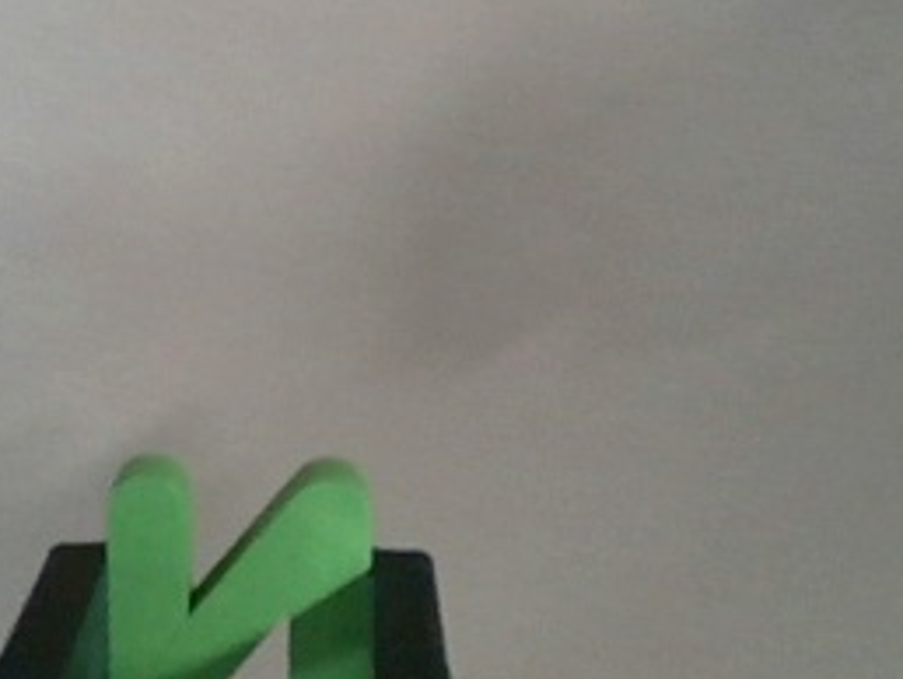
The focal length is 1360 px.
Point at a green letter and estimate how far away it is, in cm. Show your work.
Location: (229, 603)
Endpoints: (106, 607), (372, 607)
Size in pixels = 372 - 106 = 266 px
Real size ≈ 2.8 cm
Distance = focal length * real size / size in pixels = 1360 * 2.8 / 266 = 14.3 cm
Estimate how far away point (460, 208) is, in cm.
21.8
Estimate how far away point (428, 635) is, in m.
0.14
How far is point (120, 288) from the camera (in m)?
0.22
